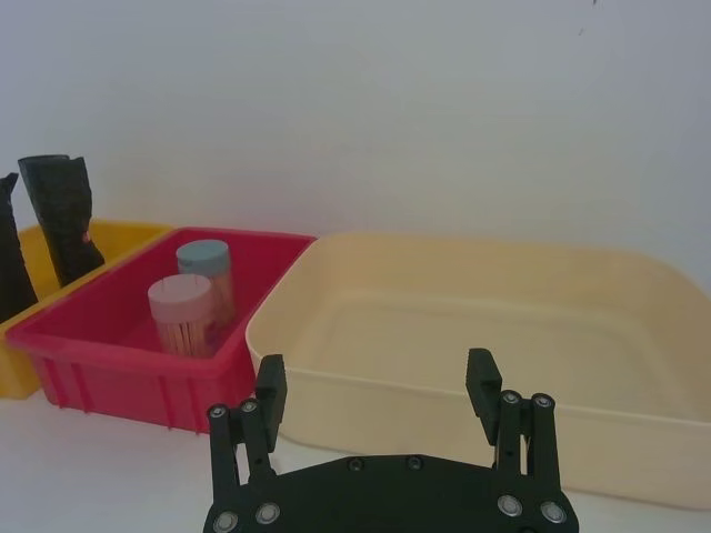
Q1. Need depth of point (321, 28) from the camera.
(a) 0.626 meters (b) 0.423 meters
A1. b

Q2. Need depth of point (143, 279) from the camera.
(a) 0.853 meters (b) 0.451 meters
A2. b

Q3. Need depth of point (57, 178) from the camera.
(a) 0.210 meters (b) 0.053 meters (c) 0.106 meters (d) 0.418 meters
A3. d

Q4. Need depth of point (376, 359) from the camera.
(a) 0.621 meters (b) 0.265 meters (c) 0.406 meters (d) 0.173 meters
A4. c

